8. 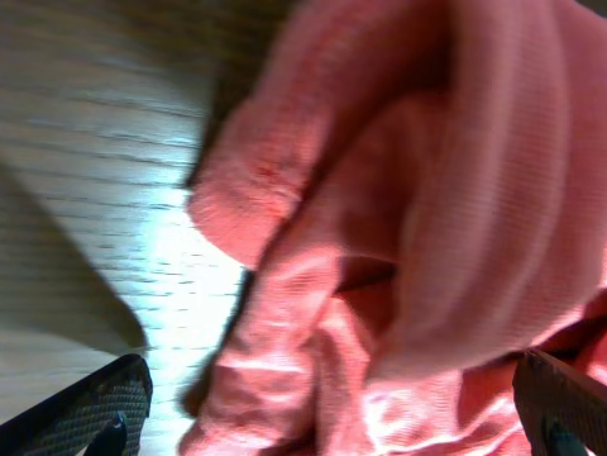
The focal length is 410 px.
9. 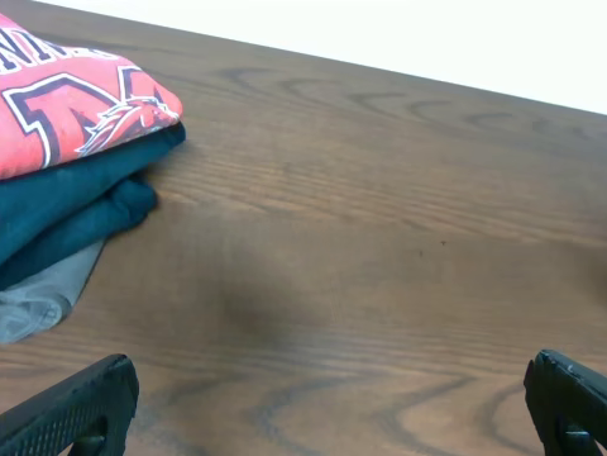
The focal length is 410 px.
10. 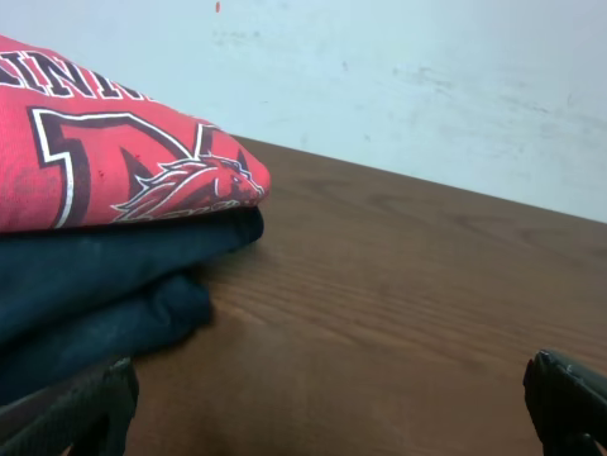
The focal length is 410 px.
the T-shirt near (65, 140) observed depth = 18.9 cm
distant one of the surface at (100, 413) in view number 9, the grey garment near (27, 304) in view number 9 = The grey garment near (27, 304) in view number 9
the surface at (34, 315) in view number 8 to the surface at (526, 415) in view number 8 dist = 10.7 cm
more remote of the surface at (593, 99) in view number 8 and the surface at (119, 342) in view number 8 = The surface at (119, 342) in view number 8
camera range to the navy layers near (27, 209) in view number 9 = 30.1 cm
